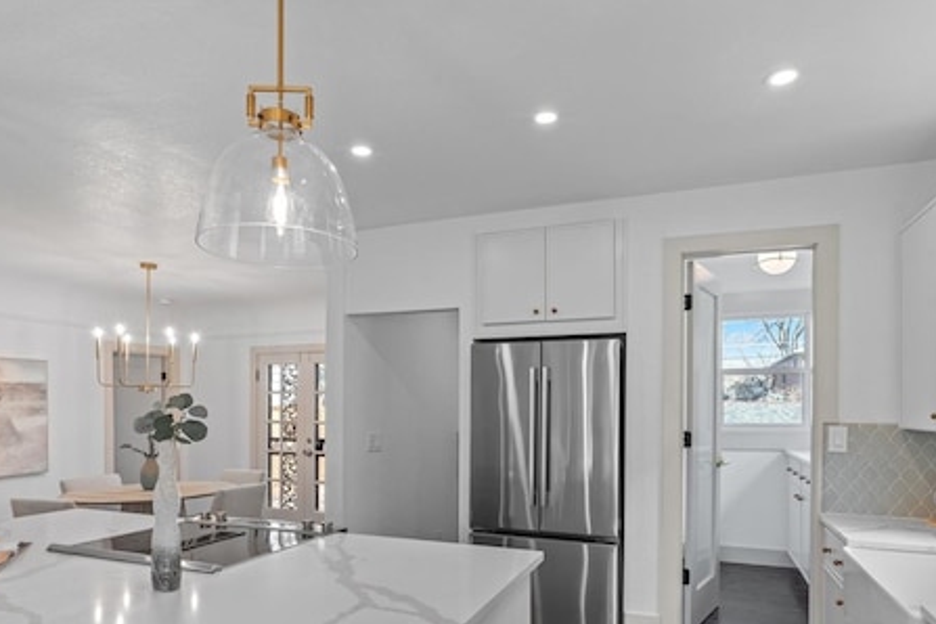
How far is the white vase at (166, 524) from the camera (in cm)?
154.3
